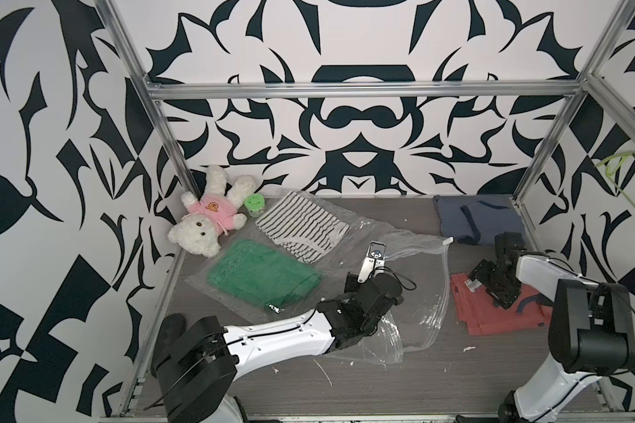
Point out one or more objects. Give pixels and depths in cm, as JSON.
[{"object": "striped white black garment", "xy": [310, 231], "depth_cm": 111.5}]
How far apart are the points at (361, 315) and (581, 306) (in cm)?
34.0
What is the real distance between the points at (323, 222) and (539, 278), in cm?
67.8
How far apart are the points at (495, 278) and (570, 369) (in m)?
0.341
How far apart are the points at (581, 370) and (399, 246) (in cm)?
57.5
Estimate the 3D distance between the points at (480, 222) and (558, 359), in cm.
67.0
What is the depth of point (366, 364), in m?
0.791
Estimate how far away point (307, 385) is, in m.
0.833
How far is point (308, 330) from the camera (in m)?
0.541
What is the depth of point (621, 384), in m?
0.837
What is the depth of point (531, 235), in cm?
118.2
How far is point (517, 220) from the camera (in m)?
1.148
